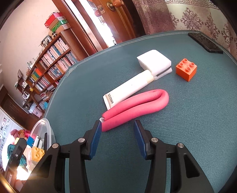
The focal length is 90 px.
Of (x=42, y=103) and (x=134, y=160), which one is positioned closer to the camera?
(x=134, y=160)

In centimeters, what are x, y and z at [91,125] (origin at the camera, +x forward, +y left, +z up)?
(16.8, 4.9, -5.2)

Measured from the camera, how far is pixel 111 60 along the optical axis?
29.0 cm

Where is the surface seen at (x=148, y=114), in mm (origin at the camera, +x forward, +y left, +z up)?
(133, -49, -23)

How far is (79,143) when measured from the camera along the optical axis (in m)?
0.072

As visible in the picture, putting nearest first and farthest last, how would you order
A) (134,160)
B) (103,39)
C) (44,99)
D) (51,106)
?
(134,160) → (51,106) → (44,99) → (103,39)

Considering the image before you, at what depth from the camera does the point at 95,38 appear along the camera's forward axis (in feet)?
3.777

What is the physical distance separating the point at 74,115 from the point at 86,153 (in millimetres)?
165

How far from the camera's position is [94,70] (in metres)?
0.301

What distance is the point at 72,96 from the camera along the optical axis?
0.879 feet

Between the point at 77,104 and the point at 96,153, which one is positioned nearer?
the point at 96,153

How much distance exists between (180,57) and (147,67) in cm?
11.5

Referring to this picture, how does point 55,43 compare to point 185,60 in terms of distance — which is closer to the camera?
point 185,60

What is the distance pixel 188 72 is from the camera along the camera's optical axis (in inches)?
4.53

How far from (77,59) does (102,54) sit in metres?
0.936

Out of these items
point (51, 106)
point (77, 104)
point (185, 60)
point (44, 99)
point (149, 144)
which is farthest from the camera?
point (44, 99)

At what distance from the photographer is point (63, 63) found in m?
1.112

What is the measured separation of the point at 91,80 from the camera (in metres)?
0.270

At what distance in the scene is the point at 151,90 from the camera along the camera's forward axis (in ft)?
0.436

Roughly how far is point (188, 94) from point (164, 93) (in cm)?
4.9

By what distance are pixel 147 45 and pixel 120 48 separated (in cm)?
11.5

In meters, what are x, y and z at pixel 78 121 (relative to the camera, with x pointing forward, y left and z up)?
(0.192, 0.089, -0.050)

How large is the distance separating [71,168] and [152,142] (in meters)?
0.070
